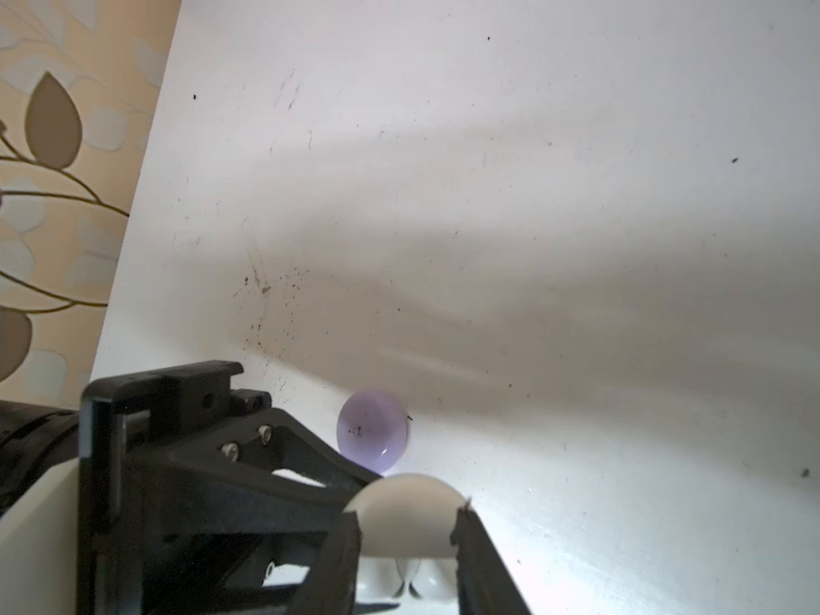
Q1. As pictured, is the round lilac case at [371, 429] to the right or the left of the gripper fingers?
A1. Left.

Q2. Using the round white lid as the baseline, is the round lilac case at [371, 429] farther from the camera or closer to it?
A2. Farther.

